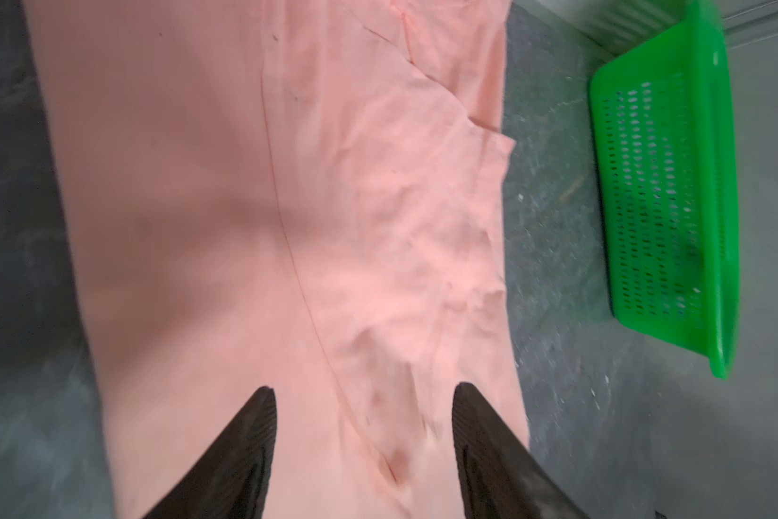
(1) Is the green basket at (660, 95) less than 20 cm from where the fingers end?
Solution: No.
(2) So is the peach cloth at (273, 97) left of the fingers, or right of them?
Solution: left
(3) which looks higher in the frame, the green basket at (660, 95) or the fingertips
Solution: The green basket at (660, 95).
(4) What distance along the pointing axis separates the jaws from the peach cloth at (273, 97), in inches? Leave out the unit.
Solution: 3.3
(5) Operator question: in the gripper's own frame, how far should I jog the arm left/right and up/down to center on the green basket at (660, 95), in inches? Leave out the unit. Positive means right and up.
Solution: 11.8, 2.1
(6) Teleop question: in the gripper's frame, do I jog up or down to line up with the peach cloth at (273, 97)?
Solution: up
